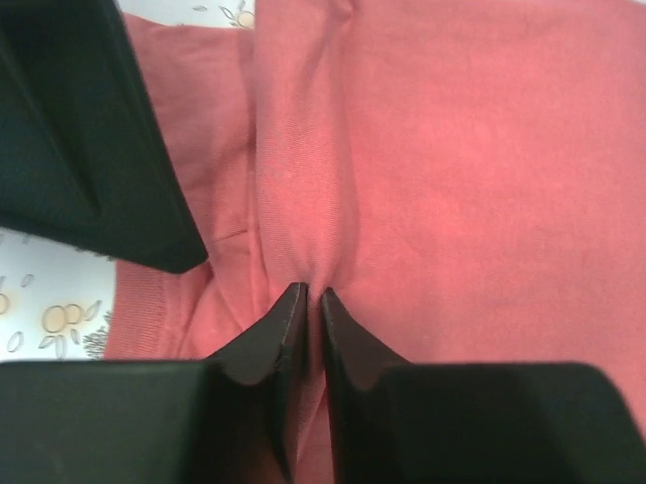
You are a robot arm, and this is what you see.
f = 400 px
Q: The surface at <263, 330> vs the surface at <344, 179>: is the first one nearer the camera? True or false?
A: True
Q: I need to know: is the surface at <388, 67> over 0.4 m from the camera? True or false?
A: False
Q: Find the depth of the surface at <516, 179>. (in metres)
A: 0.176 m
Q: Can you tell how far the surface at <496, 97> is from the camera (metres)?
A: 0.181 m
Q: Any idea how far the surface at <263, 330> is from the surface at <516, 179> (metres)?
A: 0.138 m
